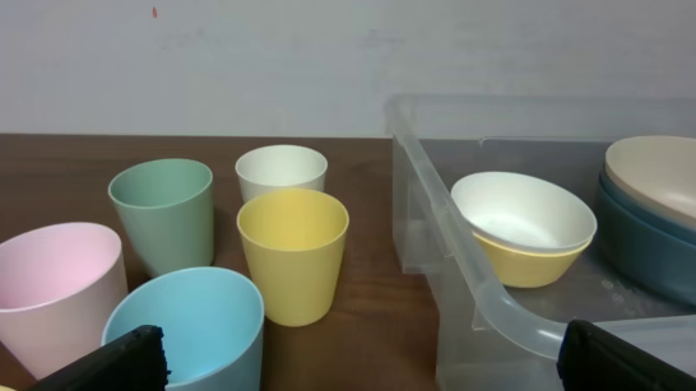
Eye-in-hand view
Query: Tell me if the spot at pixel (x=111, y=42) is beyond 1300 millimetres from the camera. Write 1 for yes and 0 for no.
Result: 0
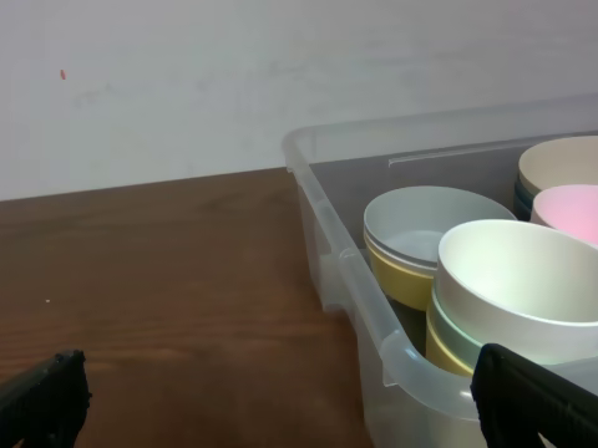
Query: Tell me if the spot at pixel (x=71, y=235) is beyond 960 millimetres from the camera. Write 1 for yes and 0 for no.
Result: 0
